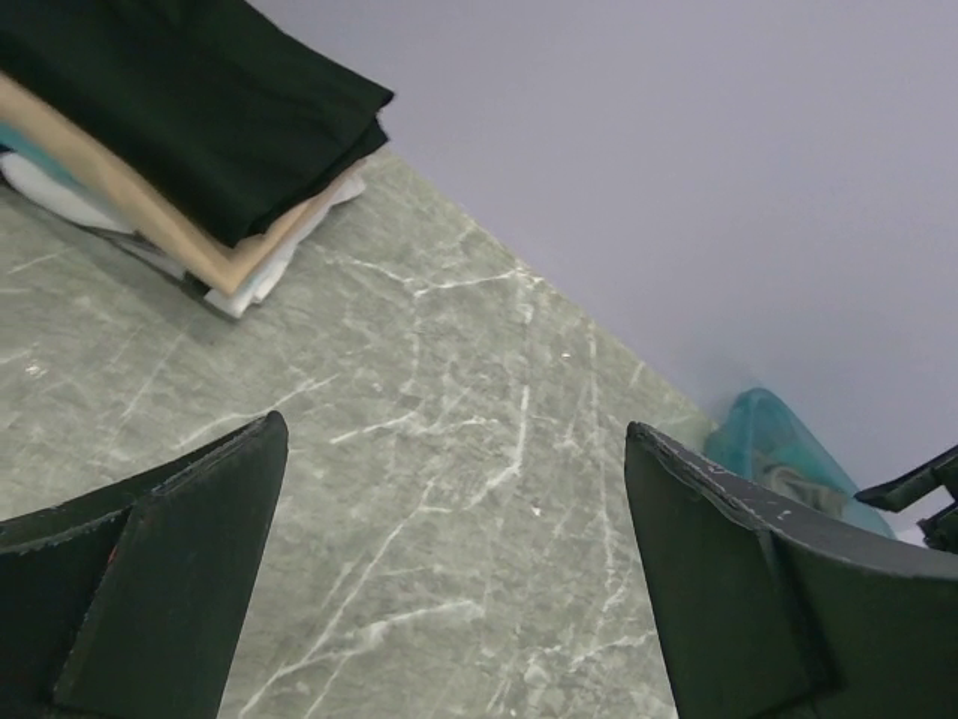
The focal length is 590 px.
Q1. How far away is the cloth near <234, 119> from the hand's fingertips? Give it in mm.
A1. The gap between the jaw tips and the cloth near <234, 119> is about 311 millimeters.

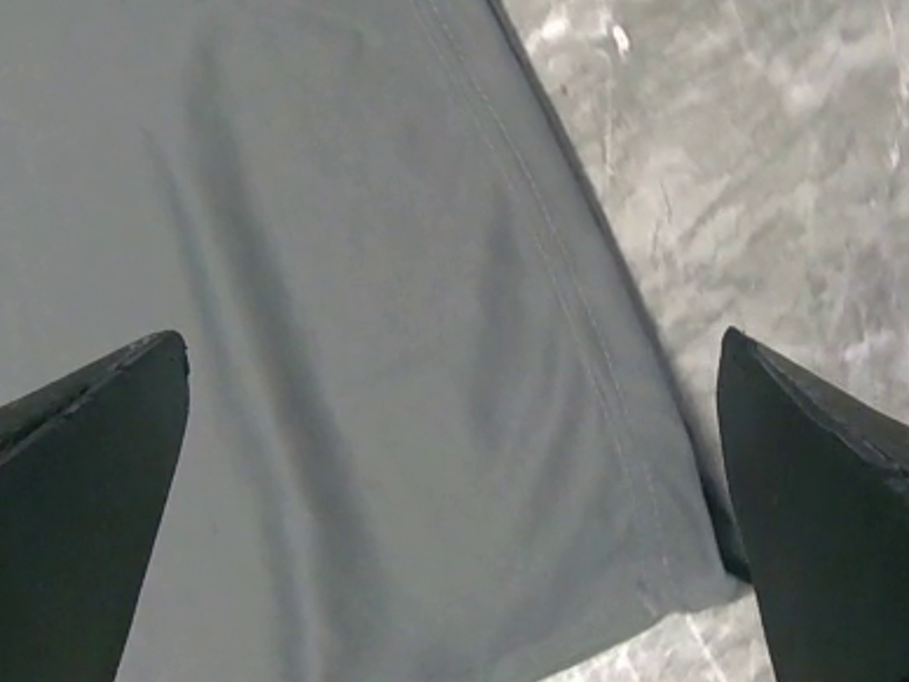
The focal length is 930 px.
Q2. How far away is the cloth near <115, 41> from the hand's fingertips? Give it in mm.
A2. The gap between the jaw tips and the cloth is about 225 millimeters.

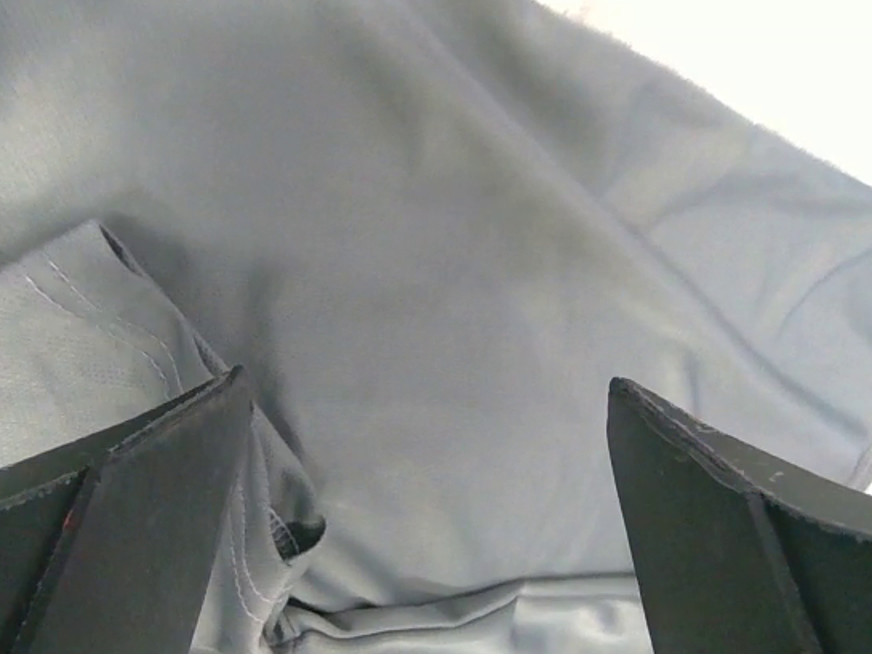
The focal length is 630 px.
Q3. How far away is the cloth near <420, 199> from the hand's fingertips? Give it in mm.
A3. The gap between the jaw tips and the cloth near <420, 199> is about 66 millimeters.

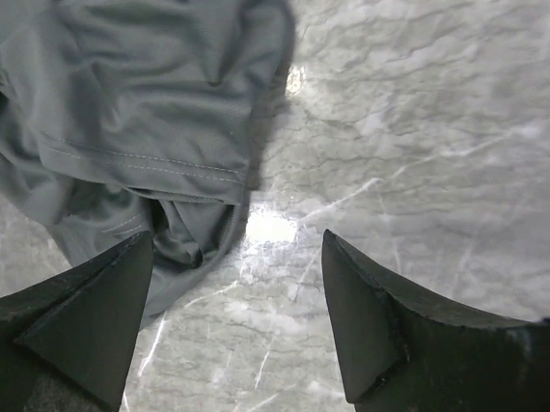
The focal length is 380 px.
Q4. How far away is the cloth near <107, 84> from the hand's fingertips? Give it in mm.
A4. The gap between the jaw tips and the cloth is about 109 millimeters.

